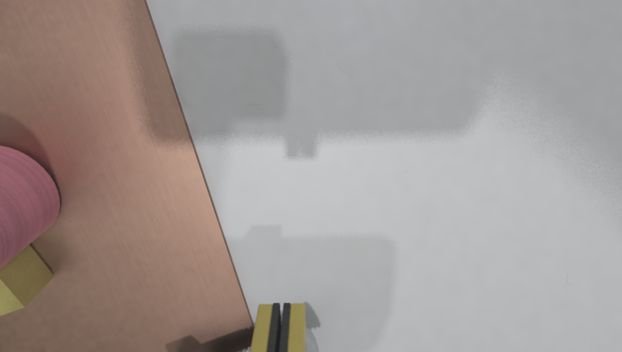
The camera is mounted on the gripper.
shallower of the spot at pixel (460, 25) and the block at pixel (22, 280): the spot at pixel (460, 25)
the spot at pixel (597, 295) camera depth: 208 mm
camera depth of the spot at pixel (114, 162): 176 mm
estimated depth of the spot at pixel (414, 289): 207 mm
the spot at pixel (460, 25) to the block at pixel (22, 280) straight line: 225 mm
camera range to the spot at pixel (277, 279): 205 mm
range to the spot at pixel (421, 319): 215 mm
